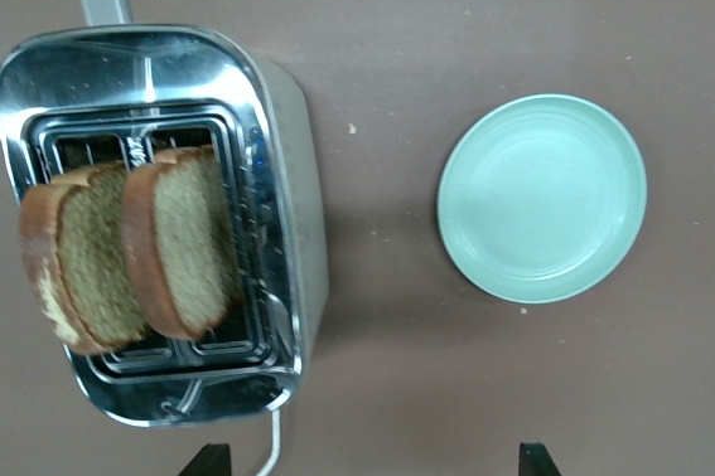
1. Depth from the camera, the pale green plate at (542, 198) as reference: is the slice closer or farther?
closer
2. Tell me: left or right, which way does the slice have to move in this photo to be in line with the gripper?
right
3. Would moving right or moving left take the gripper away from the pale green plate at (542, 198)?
left
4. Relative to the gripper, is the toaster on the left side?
yes
